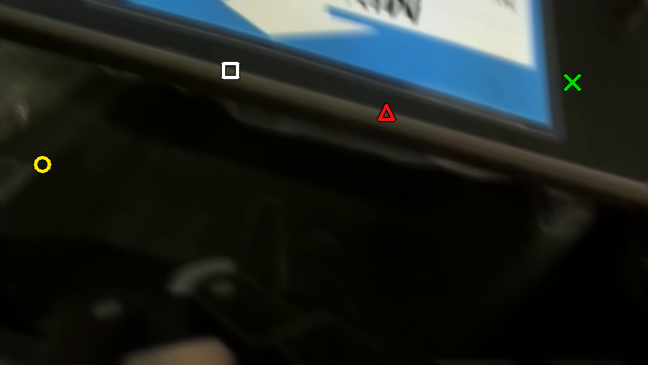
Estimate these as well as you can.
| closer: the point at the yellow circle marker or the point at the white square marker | The point at the white square marker |
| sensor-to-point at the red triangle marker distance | 11.5 inches |
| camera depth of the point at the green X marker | 13.1 inches |
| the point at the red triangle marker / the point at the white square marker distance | 2.9 inches |
